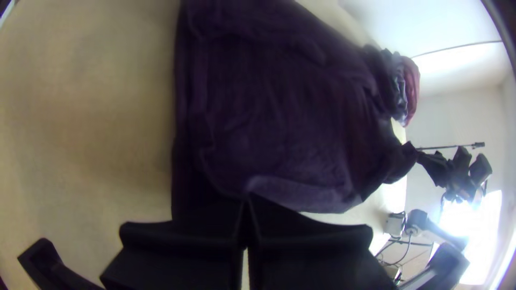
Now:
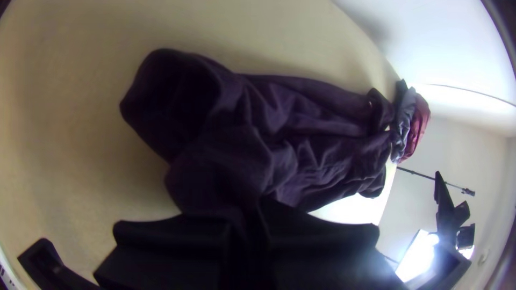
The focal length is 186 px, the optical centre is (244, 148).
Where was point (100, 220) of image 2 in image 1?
[111, 104]
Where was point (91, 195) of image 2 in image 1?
[111, 70]
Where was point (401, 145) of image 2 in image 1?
[403, 103]
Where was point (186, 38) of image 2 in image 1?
out of view
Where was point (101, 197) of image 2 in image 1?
[123, 73]
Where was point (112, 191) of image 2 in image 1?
[139, 66]
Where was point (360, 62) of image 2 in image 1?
[343, 23]
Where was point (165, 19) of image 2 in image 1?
out of view
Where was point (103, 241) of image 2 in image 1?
[104, 140]
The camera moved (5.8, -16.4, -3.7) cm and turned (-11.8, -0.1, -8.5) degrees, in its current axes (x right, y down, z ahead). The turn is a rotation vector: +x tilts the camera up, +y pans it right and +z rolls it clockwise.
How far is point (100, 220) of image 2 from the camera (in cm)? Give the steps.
In image 1: (111, 104)
Lens distortion: too large to triangulate
Depth ≈ 15.3 cm
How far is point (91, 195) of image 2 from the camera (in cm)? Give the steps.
In image 1: (111, 70)
Lens distortion: too large to triangulate
Depth ≈ 14.5 cm
